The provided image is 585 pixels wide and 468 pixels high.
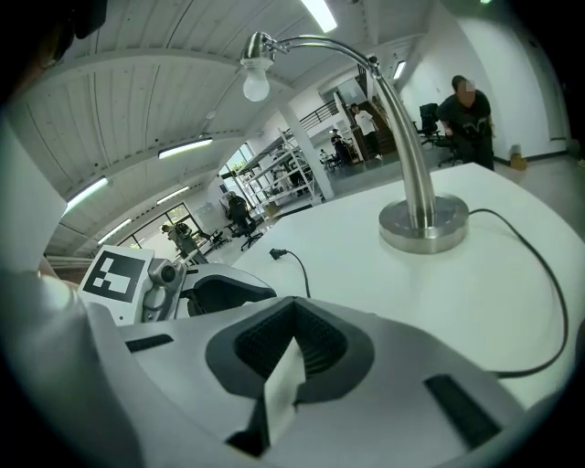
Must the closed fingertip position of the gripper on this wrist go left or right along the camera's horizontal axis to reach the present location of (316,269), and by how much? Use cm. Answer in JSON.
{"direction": "right", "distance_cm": 5.0}

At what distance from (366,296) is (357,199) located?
34.3 cm

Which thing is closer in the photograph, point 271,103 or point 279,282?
point 279,282

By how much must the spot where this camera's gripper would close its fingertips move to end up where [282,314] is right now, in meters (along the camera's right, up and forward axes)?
(0.000, -0.003, -0.022)

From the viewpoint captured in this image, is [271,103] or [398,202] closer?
[398,202]

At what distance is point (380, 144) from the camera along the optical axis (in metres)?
3.346

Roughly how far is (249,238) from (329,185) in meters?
2.314

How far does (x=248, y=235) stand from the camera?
10.618ft

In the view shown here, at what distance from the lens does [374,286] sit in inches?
6.16

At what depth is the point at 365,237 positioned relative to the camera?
24.8 cm

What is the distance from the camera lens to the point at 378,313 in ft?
0.412

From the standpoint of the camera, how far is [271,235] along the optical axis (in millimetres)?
548

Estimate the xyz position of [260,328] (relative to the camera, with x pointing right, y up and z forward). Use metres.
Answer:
(-0.018, -0.053, 0.065)

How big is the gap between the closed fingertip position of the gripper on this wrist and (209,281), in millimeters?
99

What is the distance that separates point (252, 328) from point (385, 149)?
4.952m

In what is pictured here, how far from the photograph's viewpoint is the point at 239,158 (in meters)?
4.635

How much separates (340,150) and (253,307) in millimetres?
4911

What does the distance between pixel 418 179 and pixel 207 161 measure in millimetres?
5032

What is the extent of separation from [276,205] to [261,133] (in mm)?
2638

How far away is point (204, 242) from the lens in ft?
15.979

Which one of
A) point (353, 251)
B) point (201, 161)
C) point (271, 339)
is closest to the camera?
point (271, 339)

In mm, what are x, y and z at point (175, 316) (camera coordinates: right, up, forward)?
(-112, -82, 96)

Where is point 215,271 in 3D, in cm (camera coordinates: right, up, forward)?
(-9.5, -4.9, 15.3)

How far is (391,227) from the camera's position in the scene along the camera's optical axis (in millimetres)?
194

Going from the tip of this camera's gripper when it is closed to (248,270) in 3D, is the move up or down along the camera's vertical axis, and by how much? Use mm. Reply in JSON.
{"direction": "down", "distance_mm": 60}

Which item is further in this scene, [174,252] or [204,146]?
[174,252]

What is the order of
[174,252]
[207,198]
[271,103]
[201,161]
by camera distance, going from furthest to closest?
[207,198]
[174,252]
[201,161]
[271,103]
